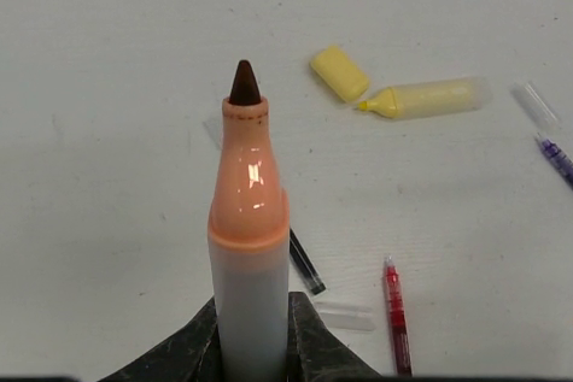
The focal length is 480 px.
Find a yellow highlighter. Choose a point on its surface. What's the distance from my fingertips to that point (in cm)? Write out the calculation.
Where the fingertips would meet: at (263, 301), depth: about 14.9 cm
Yellow highlighter: at (438, 98), depth: about 34.7 cm
Ahead = object depth - fingertip depth = 34.7 - 14.9 = 19.8 cm
Right of the fingertips: about 12.2 cm
Down from the fingertips: about -12.7 cm
Total distance = sqrt(ahead^2 + right^2 + down^2) = sqrt(19.8^2 + 12.2^2 + (-12.7)^2) = 26.5 cm
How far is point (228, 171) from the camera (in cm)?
8.1
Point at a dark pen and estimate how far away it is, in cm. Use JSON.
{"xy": [553, 153], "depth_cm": 35.8}
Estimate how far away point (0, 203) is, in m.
0.302
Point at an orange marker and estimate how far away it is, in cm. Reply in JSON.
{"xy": [250, 210], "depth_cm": 8.1}
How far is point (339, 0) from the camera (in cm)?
36.3
